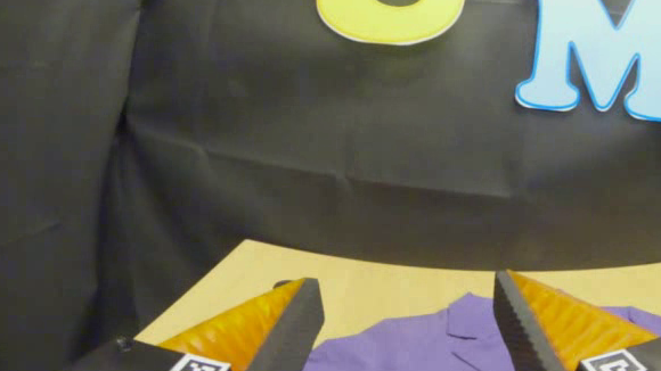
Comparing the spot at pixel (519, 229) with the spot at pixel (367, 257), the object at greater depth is the spot at pixel (367, 257).
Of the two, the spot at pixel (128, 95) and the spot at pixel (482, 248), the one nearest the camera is the spot at pixel (482, 248).
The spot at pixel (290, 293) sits 0.142m from the camera.
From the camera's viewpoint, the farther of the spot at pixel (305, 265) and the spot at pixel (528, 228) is the spot at pixel (305, 265).
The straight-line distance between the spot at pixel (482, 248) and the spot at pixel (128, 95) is 0.519m.
